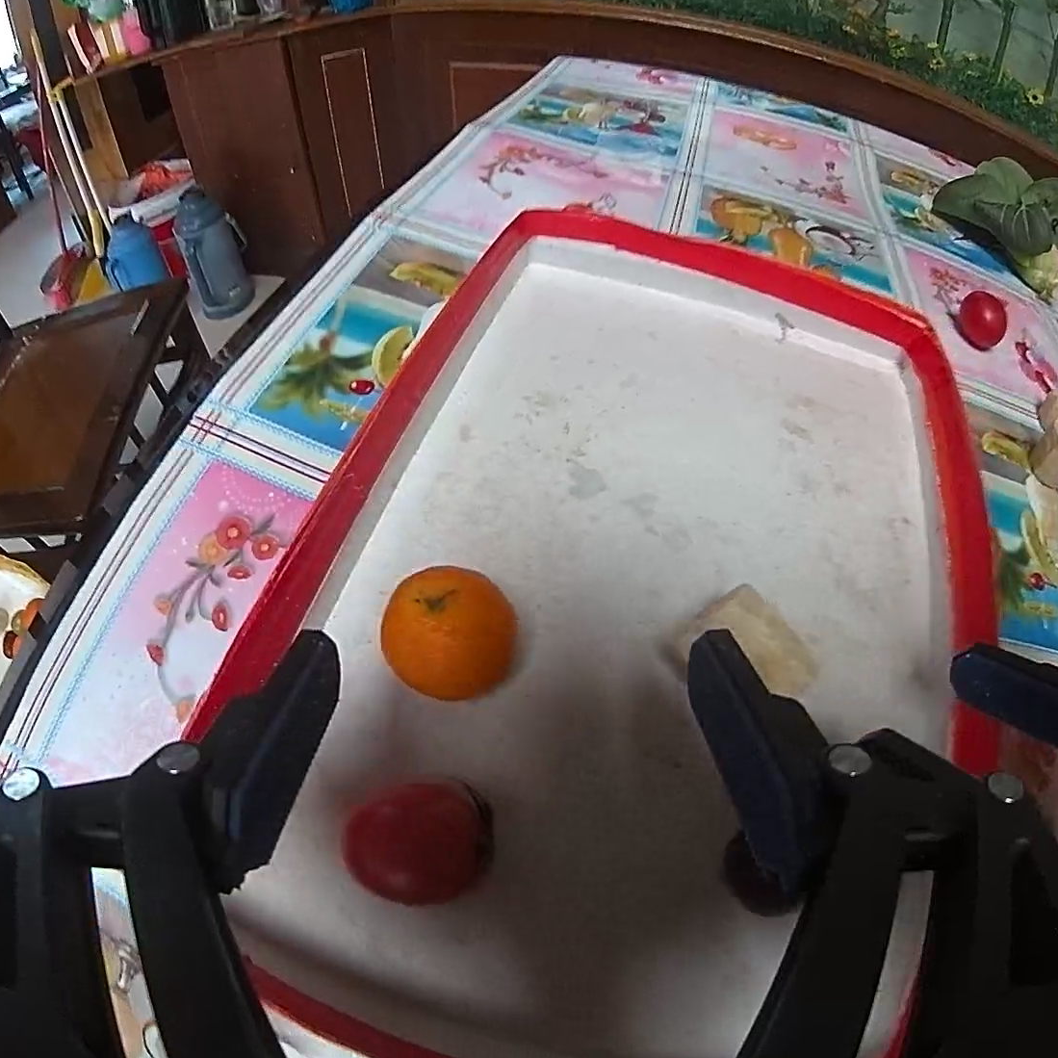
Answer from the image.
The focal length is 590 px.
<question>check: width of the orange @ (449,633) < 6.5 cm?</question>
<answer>yes</answer>
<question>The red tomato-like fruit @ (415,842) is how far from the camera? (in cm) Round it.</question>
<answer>11 cm</answer>
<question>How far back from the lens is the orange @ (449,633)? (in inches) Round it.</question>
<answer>5 in</answer>
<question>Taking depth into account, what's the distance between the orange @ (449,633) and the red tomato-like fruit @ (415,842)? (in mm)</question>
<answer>49 mm</answer>
